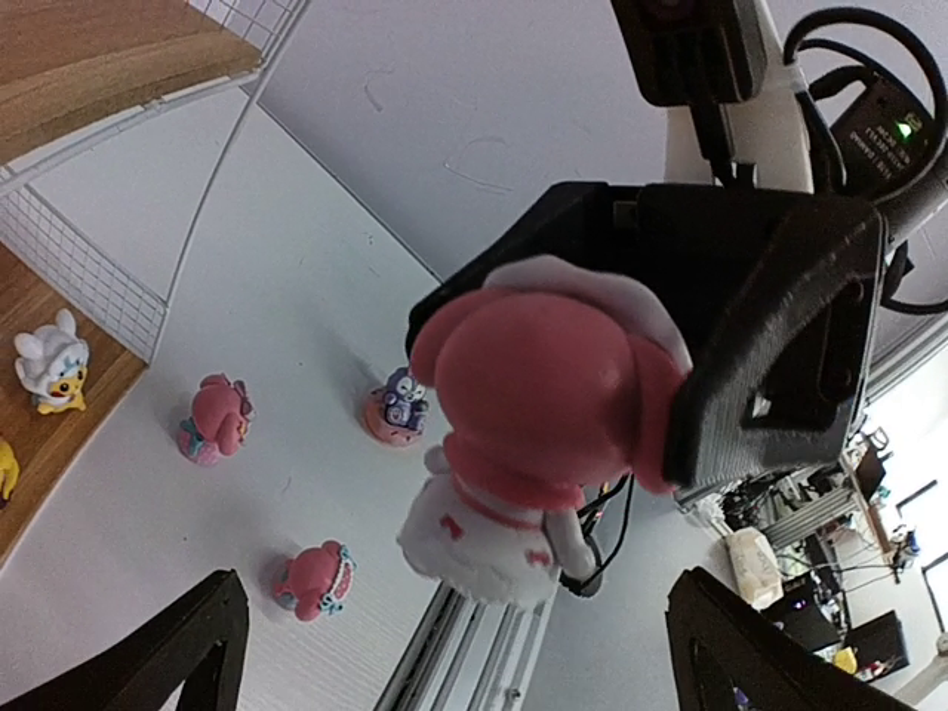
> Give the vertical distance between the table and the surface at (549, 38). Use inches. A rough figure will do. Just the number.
13
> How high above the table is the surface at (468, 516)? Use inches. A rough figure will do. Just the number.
11
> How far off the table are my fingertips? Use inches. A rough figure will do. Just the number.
10
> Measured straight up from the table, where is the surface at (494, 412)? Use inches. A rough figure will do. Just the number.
11
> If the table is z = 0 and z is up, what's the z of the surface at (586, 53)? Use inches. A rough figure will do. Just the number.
13
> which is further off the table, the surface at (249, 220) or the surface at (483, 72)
surface at (483, 72)
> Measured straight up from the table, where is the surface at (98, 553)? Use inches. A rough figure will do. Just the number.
0
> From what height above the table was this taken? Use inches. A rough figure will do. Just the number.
13
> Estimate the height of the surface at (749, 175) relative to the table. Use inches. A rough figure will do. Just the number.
14
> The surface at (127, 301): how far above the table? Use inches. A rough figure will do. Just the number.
2
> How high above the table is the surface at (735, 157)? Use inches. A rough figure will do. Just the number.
14
